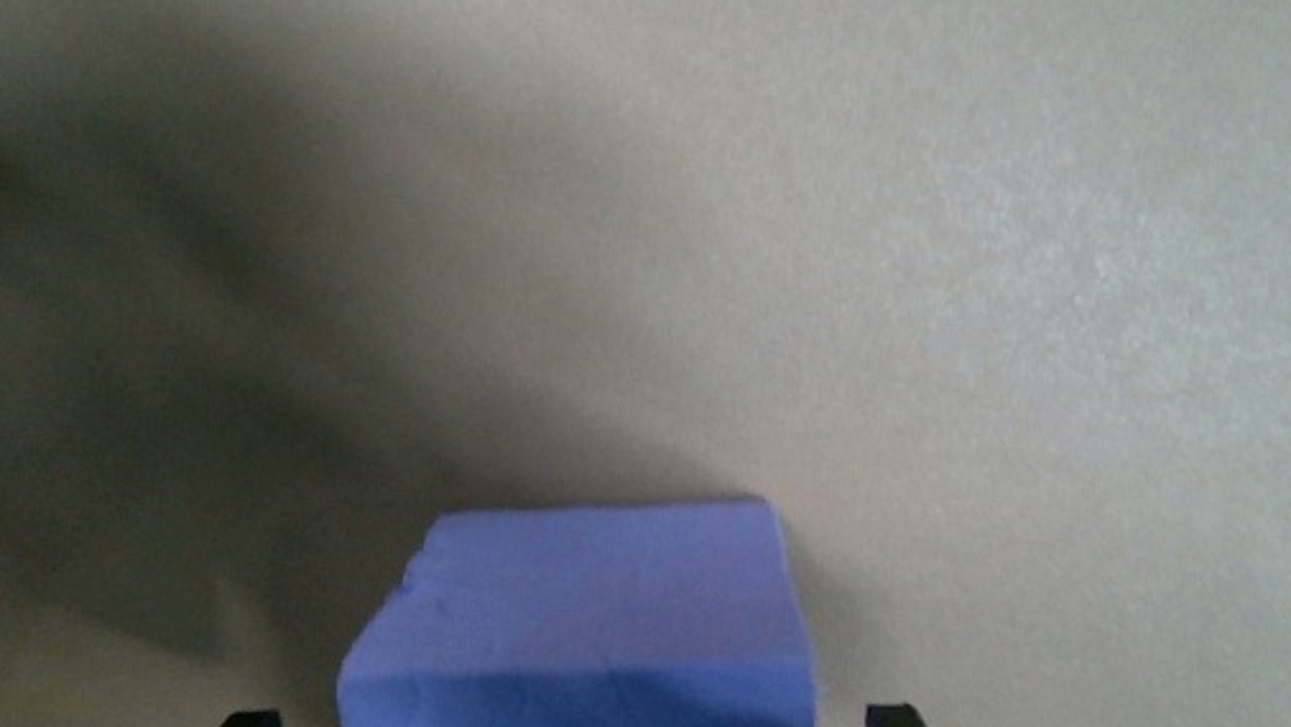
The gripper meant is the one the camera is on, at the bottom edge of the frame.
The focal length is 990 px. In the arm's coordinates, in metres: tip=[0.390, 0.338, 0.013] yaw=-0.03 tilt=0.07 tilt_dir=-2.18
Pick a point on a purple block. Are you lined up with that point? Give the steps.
Purple block: pixel (580, 700)
Going straight down, the gripper lands at: (576, 720)
Gap right in the picture ≈ 0.005 m
Gap up in the picture ≈ 0.027 m
Picture right, in the arm's axes = (cos(yaw), sin(yaw)) = (cos(-0.03), sin(-0.03)) = (1.000, -0.030)
Picture up, in the arm's axes = (-sin(yaw), cos(yaw)) = (0.030, 1.000)
Move = gap right × picture right + gap up × picture up = 0.005 × (1.000, -0.030) + 0.027 × (0.030, 1.000) = (0.006, 0.027) m
New position = tip + move = (0.390, 0.338) + (0.006, 0.027) = (0.396, 0.365) m
Distance to move = √(0.006² + 0.027²) = 0.028 m
Lined up (within 0.02 m)? 0.028 ≥ 0.02, so no
